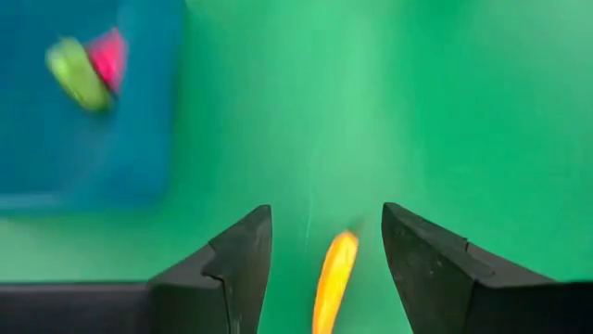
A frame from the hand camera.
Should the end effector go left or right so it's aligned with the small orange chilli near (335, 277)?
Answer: Right.
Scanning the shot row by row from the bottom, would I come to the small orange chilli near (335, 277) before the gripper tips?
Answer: Yes.
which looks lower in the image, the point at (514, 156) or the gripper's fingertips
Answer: The gripper's fingertips.
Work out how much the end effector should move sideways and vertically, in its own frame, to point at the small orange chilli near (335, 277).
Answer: Right 0.4in, down 2.3in.
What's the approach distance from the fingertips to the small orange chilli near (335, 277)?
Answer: 1.3in.
